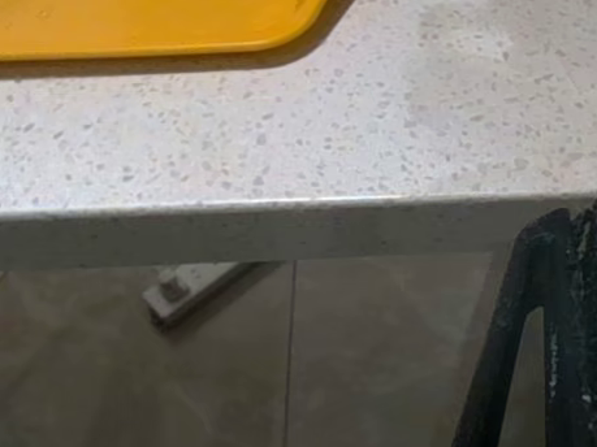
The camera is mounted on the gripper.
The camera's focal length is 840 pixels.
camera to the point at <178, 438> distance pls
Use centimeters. 130.7 centimeters
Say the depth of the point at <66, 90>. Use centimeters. 34.8 centimeters
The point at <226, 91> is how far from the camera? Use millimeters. 335 millimeters
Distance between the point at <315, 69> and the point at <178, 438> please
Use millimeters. 1063 millimeters
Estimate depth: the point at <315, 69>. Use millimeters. 332 millimeters
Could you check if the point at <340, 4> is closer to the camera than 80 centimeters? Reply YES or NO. YES
